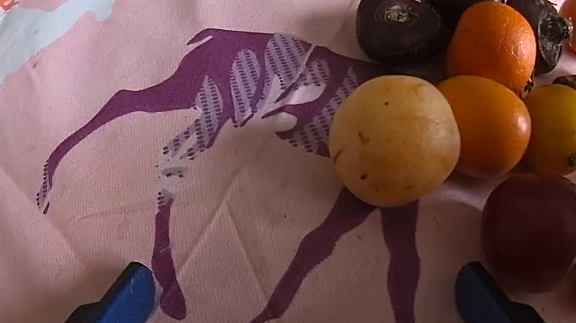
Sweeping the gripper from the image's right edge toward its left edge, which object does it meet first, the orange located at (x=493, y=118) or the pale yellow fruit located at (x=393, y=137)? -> the orange
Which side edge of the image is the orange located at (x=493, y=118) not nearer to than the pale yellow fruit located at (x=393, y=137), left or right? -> left
